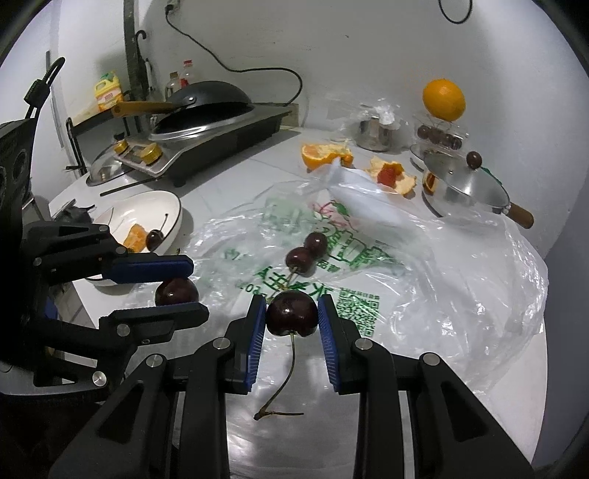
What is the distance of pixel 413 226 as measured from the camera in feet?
0.631

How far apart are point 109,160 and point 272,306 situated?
2.370 ft

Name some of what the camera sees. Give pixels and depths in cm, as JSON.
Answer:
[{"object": "white plate", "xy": [147, 206], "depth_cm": 31.5}, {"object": "cherry", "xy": [155, 238], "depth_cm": 23.7}, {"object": "whole orange", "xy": [443, 100], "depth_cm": 29.4}, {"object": "induction cooker", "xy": [221, 136], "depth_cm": 38.2}, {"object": "lidded steel pot", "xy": [464, 181], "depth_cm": 25.5}]

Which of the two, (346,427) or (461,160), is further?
(461,160)

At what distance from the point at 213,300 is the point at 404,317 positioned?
0.185m

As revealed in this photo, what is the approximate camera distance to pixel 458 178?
0.259m

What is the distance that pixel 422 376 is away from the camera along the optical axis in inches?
2.25

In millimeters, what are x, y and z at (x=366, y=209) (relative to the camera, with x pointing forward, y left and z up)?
(204, -71, 30)

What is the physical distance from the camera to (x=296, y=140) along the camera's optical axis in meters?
0.543

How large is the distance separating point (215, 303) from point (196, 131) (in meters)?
0.349

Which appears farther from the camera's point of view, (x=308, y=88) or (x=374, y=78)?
(x=308, y=88)

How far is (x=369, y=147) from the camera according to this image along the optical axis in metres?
0.493

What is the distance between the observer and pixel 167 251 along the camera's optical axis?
0.853ft

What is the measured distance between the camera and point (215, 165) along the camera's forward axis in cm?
44.4

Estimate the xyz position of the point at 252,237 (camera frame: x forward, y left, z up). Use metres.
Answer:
(0.270, 0.046, 0.004)

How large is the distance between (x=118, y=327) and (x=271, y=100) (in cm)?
74.2

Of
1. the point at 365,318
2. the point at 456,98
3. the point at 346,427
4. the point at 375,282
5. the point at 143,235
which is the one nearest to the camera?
the point at 346,427

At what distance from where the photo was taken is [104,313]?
0.619ft
